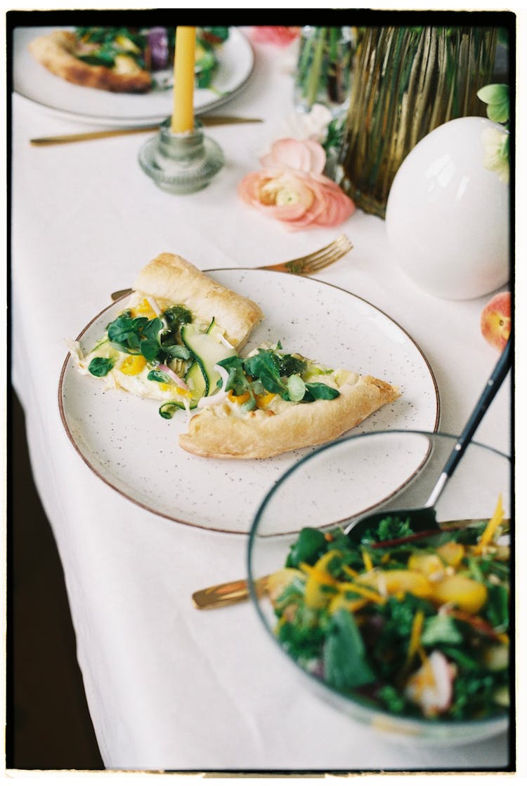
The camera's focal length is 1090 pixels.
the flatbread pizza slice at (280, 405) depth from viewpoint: 77 centimetres
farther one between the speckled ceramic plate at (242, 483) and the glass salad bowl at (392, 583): the speckled ceramic plate
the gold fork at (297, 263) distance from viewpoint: 94 centimetres
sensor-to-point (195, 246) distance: 96 centimetres
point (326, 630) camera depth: 59 centimetres
